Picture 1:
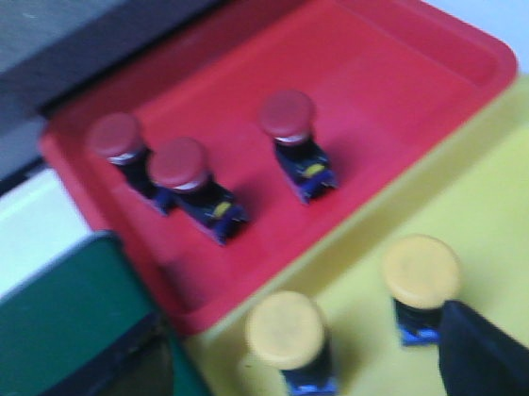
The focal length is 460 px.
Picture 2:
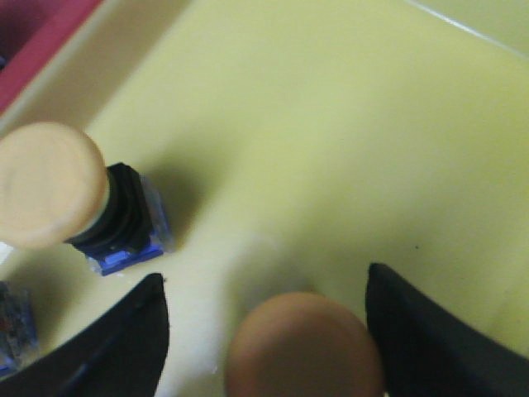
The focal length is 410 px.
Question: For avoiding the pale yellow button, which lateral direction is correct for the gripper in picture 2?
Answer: right

